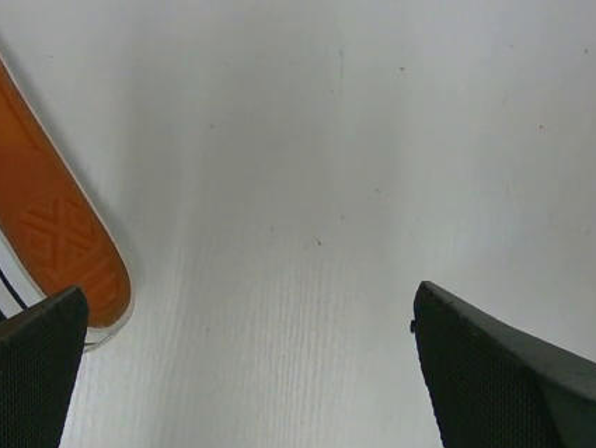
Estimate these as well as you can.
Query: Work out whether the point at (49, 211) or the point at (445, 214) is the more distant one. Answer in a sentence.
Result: Of the point at (49, 211) and the point at (445, 214), the one sitting further away is the point at (445, 214).
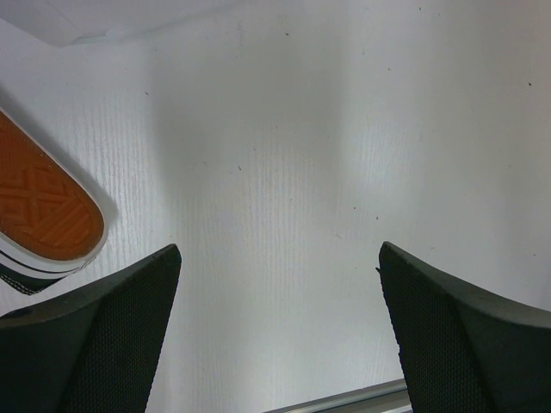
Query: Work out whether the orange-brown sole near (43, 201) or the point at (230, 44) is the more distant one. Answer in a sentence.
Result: Of the orange-brown sole near (43, 201) and the point at (230, 44), the one sitting further away is the point at (230, 44).
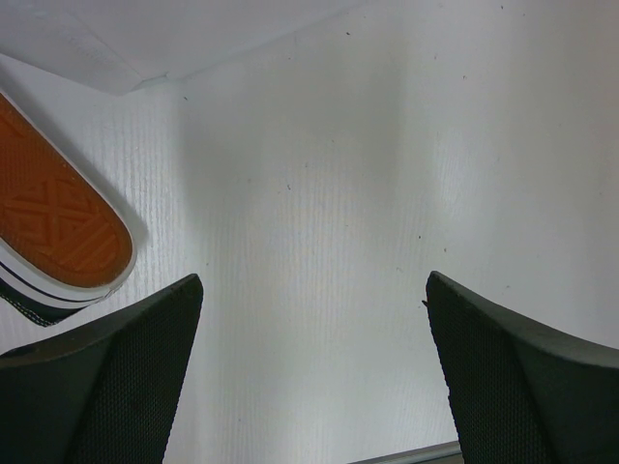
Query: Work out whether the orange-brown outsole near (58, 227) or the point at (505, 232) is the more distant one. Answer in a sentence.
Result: Of the orange-brown outsole near (58, 227) and the point at (505, 232), the one sitting further away is the point at (505, 232).
